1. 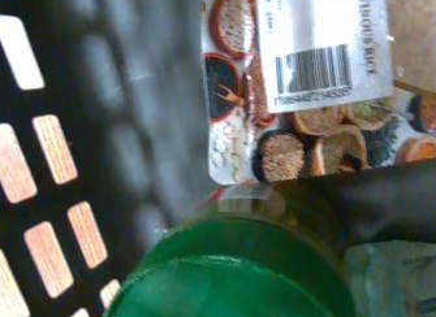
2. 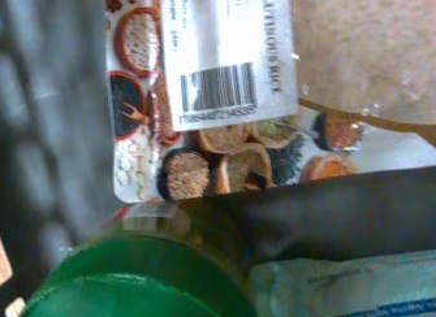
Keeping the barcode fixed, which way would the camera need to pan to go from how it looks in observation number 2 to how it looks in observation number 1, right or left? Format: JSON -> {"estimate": "left"}
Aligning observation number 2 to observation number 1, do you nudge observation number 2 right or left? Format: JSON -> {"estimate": "right"}
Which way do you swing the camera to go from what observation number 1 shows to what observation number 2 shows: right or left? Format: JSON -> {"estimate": "right"}
